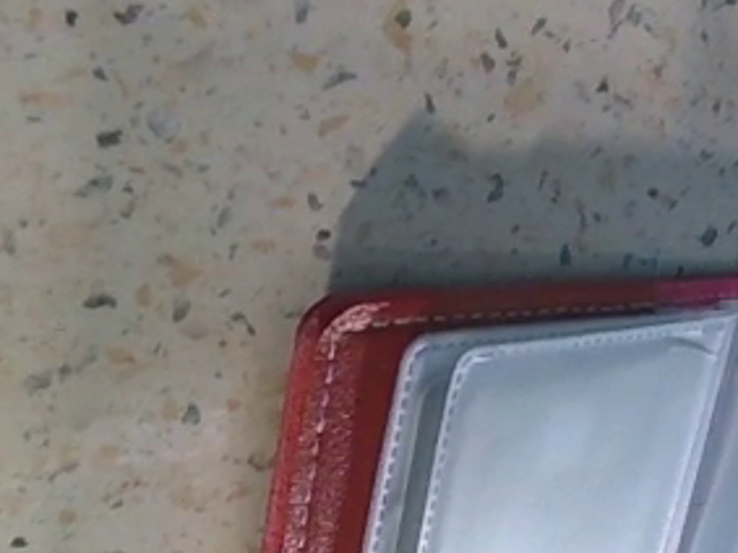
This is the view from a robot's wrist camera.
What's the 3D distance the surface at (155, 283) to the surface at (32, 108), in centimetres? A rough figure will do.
2 centimetres
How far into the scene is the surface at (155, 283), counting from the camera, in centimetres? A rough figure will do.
11 centimetres
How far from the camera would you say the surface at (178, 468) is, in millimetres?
114 millimetres
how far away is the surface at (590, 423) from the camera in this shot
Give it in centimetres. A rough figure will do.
14 centimetres
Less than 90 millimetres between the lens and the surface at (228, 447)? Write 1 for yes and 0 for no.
0
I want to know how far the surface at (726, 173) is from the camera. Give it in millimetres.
149 millimetres
